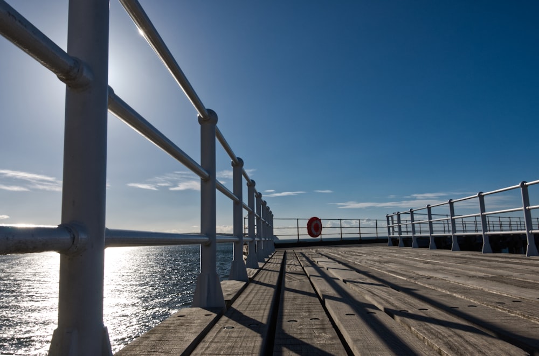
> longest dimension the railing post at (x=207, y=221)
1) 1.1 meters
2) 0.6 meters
1
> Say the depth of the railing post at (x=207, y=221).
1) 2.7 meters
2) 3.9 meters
1
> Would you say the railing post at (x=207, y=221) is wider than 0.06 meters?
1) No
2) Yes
2
